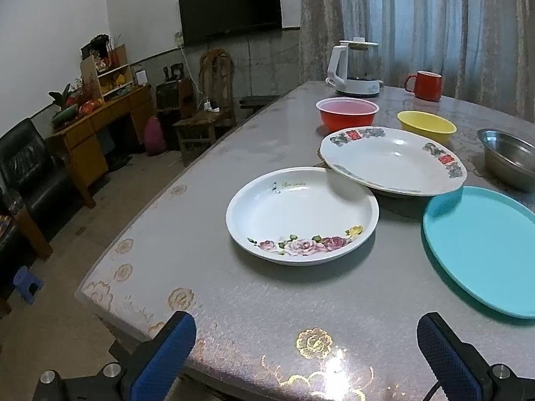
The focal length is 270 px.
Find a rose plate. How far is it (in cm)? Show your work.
Location: (302, 215)
Edges: (225, 216), (378, 216)
Size in the image = 378 - 225 = 153 px
Physical size ~ 15.0 cm
Depth = focal length * physical size / size in the image = 270 * 15.0 / 153 = 26.5 cm
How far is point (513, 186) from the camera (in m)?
0.330
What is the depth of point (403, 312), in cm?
20.3
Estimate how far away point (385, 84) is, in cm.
165.0
